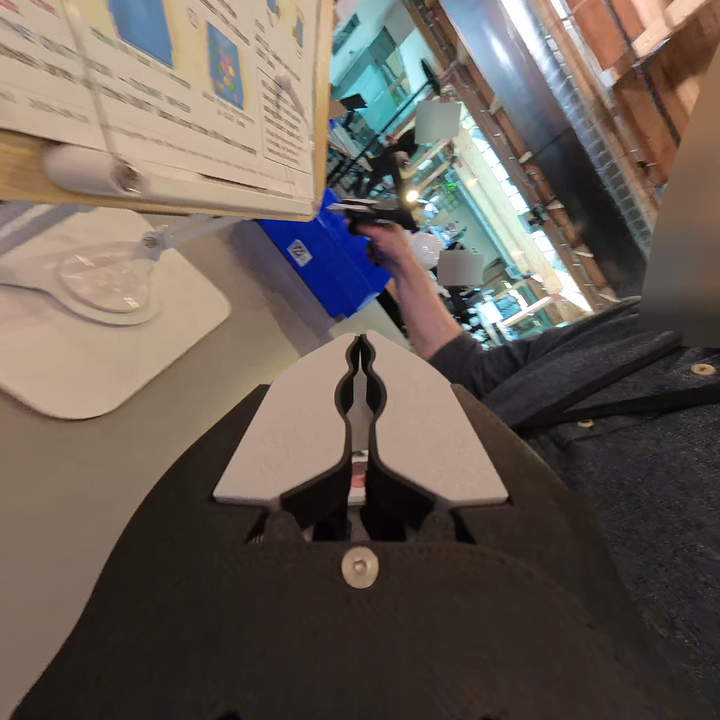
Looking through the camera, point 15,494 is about 17.7 cm away.
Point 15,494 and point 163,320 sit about 17.6 cm from each other.
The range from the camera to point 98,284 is 26.6 cm.
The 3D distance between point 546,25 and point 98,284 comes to 416.7 cm.
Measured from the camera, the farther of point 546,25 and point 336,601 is point 546,25.
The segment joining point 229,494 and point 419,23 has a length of 741.5 cm.
